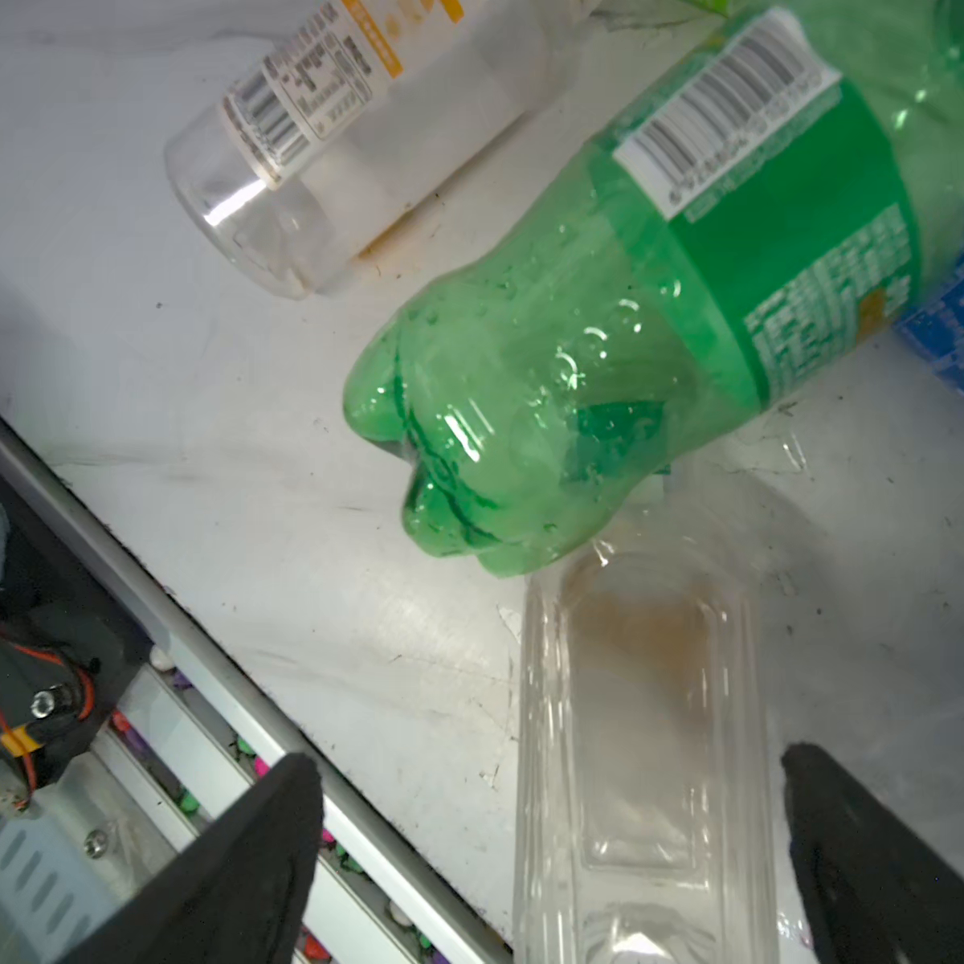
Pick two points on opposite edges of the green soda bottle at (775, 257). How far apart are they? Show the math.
Real span ≈ 5.5 cm
Edges: (639, 99), (852, 347)
Span in the image = √((852 − 639)² + (347 − 99)²) = 327 px
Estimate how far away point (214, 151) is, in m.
0.165
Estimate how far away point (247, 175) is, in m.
0.163
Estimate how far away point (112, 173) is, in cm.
24.6
